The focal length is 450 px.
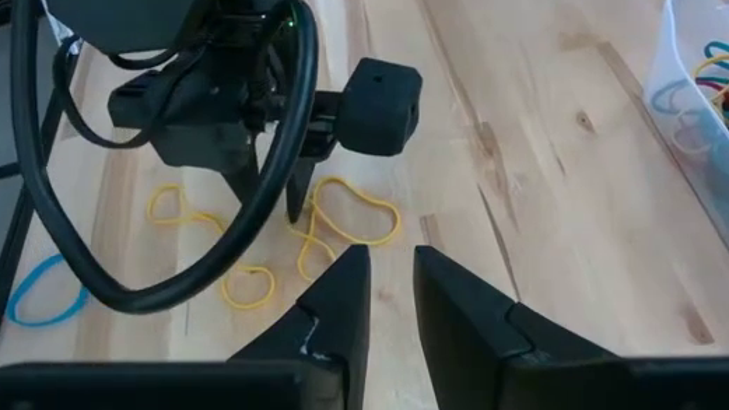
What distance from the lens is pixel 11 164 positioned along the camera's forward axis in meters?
1.702

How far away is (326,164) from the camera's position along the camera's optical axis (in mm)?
344

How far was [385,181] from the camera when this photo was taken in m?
0.326

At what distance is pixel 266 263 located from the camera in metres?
0.312

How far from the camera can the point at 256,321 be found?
0.962 ft

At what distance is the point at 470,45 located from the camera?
1.230 ft

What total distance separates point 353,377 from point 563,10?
0.393m

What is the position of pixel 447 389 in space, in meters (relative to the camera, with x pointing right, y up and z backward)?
(0.015, -0.033, -0.083)

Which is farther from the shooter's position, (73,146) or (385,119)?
(73,146)

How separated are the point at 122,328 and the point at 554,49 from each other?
14.93 inches

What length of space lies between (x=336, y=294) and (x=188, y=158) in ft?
0.540

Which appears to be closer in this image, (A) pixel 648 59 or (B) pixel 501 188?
(B) pixel 501 188

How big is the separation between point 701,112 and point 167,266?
350 mm

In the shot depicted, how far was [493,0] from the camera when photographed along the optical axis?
0.397m

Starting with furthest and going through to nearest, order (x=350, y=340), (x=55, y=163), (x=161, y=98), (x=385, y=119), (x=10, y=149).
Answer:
(x=10, y=149) → (x=55, y=163) → (x=385, y=119) → (x=161, y=98) → (x=350, y=340)

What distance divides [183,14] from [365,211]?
0.187m

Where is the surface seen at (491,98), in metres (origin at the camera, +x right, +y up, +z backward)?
(0.096, 0.080, -0.343)

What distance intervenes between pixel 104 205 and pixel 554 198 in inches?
13.58

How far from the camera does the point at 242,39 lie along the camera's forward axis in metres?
0.219

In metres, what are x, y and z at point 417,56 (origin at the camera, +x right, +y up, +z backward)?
(0.045, 0.125, -0.381)

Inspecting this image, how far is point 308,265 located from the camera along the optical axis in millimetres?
305

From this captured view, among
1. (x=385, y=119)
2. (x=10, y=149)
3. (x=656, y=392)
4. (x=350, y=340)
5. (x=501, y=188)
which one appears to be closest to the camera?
(x=656, y=392)
